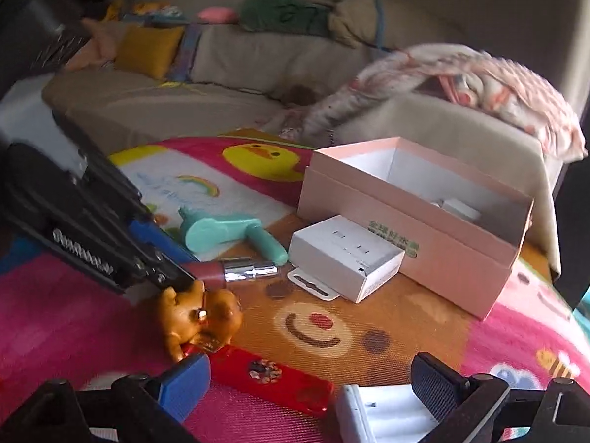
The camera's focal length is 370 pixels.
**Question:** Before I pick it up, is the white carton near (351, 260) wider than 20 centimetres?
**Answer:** No.

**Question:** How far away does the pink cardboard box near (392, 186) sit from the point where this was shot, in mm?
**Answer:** 282

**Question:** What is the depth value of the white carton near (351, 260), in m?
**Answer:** 0.259

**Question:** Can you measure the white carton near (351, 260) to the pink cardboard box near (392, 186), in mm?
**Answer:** 73

